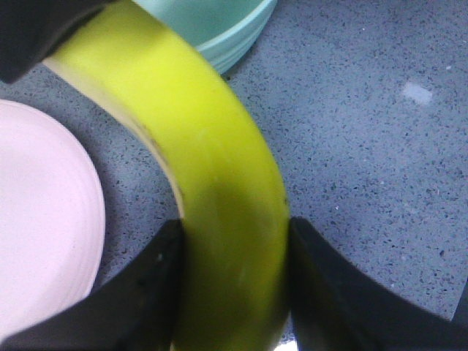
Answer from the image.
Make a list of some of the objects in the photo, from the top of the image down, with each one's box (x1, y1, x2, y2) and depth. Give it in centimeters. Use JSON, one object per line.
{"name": "mint green bowl", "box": [134, 0, 277, 73], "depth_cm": 19.3}
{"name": "pink plate", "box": [0, 100, 105, 342], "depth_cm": 24.7}

